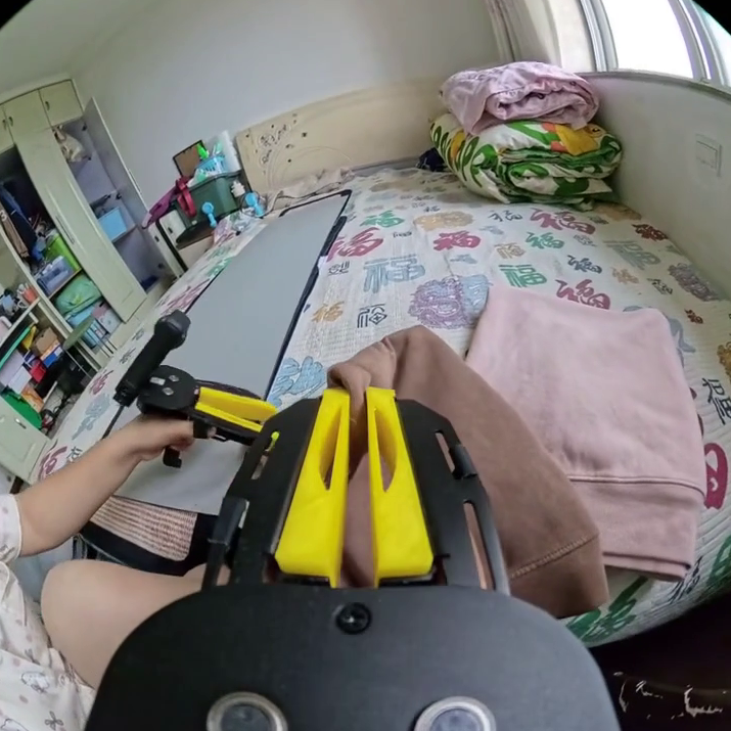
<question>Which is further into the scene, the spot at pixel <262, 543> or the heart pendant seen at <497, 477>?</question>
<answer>No heart pendant in view.</answer>
<question>How far back from the lens is the spot at pixel <510, 185>, in mm? Digits only.</question>
<answer>892</answer>
<question>Which is more close to camera, the spot at pixel <415, 164> or the spot at pixel <485, 322>?</question>
<answer>spot at pixel <485, 322></answer>
